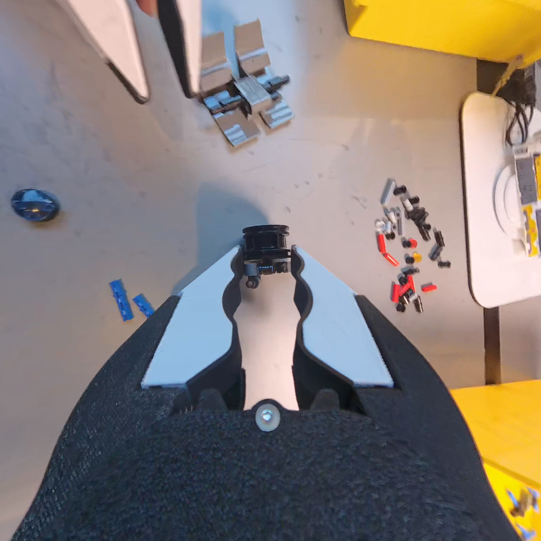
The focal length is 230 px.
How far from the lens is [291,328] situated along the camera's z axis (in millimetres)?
173

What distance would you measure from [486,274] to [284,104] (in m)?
0.27

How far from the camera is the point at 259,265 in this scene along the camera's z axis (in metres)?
0.14

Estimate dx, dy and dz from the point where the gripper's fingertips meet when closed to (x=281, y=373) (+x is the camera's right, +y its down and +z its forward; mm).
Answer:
(8, 91, 17)

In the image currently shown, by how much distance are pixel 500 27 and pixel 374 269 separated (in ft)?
0.80

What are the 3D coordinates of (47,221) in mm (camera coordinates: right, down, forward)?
(-119, -27, 122)

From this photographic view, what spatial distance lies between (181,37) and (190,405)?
13.5 centimetres

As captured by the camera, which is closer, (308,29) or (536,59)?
(308,29)

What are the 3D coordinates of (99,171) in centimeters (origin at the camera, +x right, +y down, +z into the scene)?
(-9.8, -5.7, 13.0)

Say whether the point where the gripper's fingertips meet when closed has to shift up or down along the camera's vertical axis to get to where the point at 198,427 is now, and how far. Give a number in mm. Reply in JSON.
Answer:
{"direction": "down", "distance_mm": 49}

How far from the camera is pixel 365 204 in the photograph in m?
0.20

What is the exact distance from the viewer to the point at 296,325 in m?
0.17

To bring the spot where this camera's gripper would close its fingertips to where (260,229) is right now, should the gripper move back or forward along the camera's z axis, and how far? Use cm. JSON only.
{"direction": "back", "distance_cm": 1.9}

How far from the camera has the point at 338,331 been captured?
78 mm

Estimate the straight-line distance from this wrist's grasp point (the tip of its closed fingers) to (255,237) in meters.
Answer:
0.02

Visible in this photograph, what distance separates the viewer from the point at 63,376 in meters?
0.12

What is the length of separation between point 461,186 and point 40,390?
1.231 feet

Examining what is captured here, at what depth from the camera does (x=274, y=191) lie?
167 millimetres

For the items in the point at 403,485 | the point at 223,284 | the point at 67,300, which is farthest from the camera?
the point at 67,300

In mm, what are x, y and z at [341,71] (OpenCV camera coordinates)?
(58, -163, 186)

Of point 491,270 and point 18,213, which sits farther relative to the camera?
point 491,270

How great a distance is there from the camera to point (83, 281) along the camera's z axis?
0.419 ft

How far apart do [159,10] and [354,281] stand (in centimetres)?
19.1

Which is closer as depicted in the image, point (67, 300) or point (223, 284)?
point (223, 284)

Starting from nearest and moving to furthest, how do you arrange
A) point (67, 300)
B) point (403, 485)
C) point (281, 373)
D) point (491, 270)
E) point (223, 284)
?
point (403, 485), point (223, 284), point (67, 300), point (281, 373), point (491, 270)

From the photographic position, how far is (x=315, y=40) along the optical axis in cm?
17.7

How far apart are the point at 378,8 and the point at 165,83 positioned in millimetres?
162
